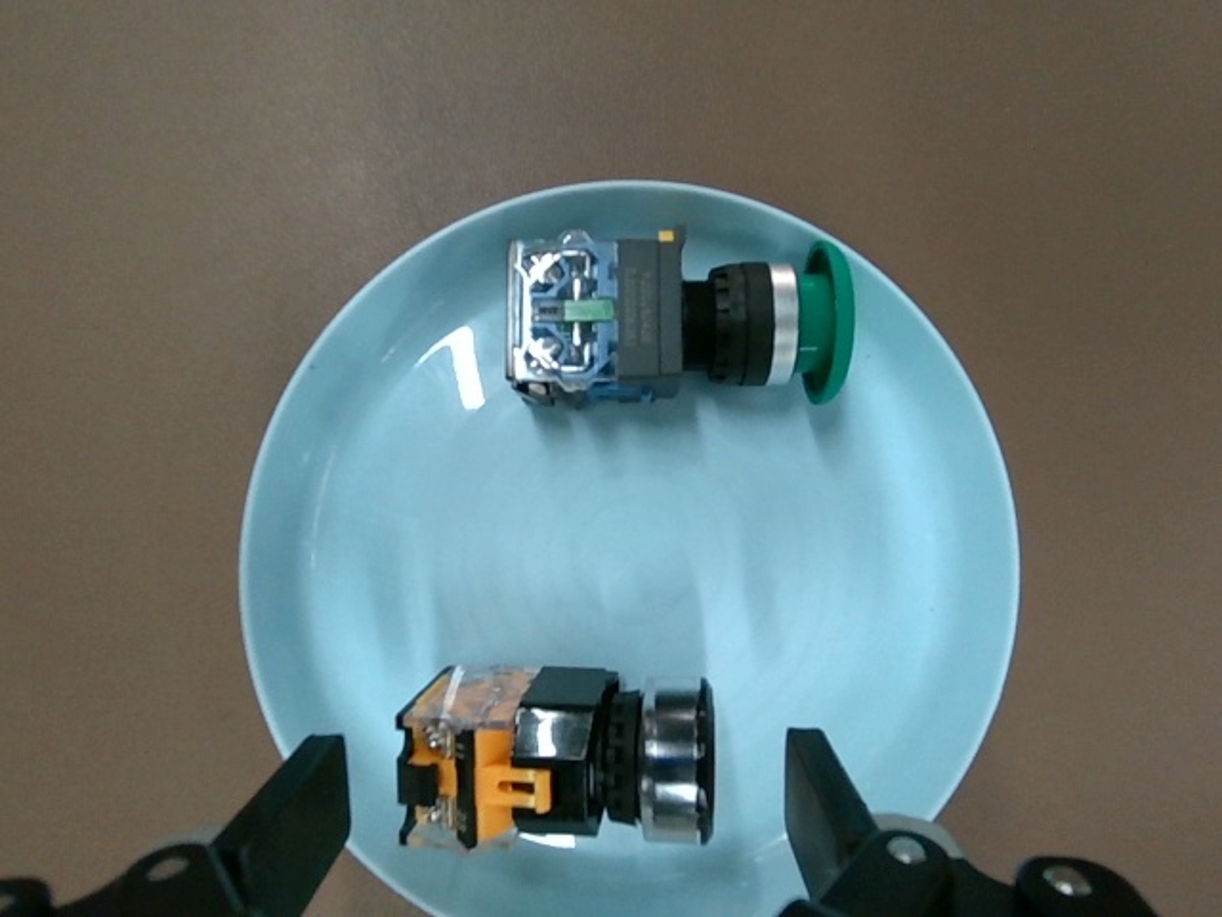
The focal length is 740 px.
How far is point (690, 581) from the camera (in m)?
0.19
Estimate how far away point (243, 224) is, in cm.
19.3
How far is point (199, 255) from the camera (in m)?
0.19
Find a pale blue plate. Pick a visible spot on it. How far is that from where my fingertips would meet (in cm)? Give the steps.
Where the fingertips would meet: pixel (570, 747), depth ≈ 16.4 cm
Pale blue plate: pixel (816, 558), depth ≈ 19.3 cm
Ahead = object depth − fingertip depth = 19.3 − 16.4 = 2.9 cm
Right of the fingertips ≈ 6.2 cm
Down from the fingertips ≈ -3.8 cm
Straight-line distance = √(ahead² + right² + down²) = √(2.9² + 6.2² + (-3.8)²) = 7.8 cm
